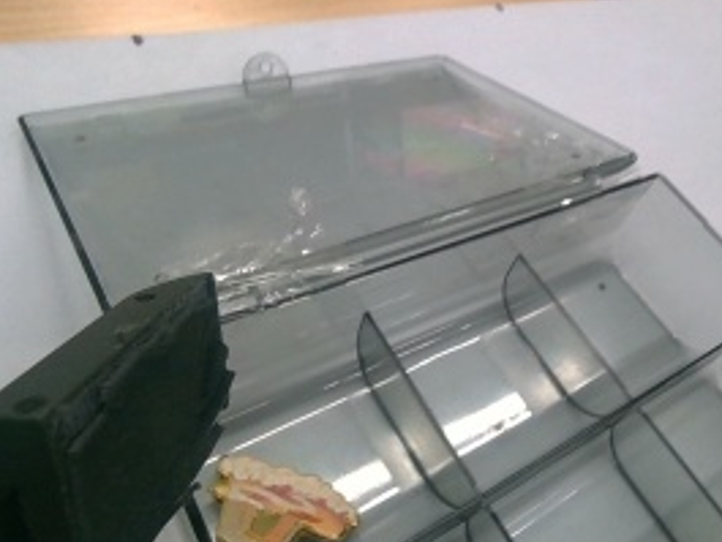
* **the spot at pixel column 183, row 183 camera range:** 20.4 centimetres
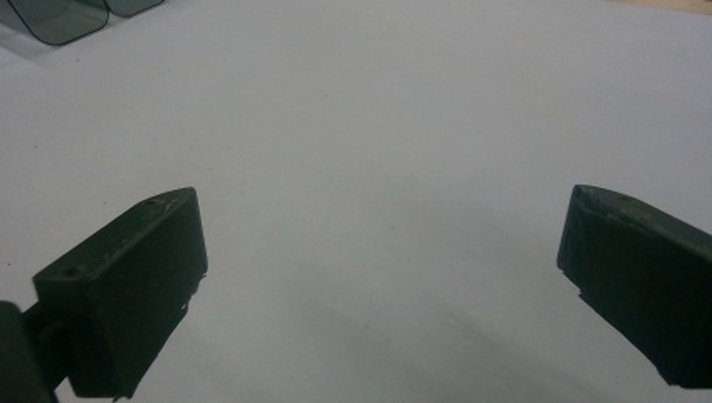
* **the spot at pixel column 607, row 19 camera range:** 26.2 centimetres
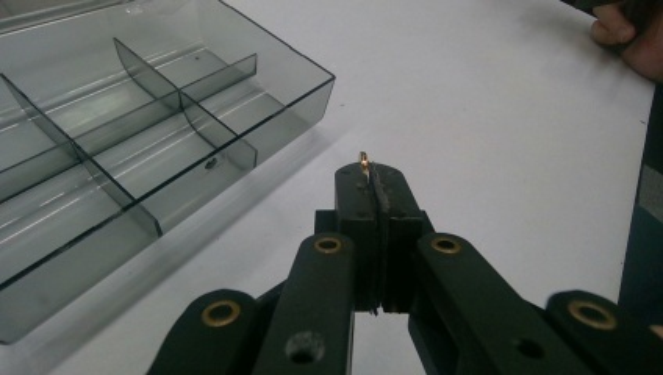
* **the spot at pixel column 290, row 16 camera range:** 30.9 centimetres
